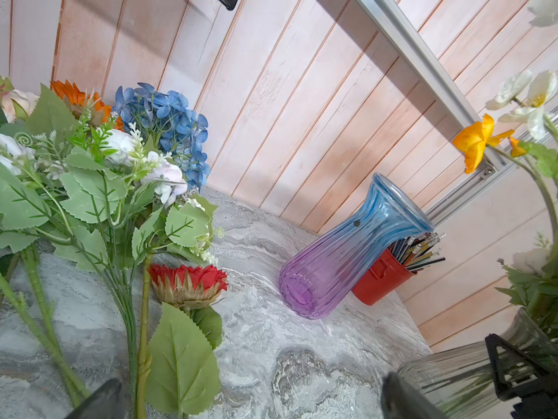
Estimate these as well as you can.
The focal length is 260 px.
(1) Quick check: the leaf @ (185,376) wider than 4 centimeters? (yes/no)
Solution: Yes
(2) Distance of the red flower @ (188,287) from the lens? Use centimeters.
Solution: 26.6
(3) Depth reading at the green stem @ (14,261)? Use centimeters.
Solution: 22.9
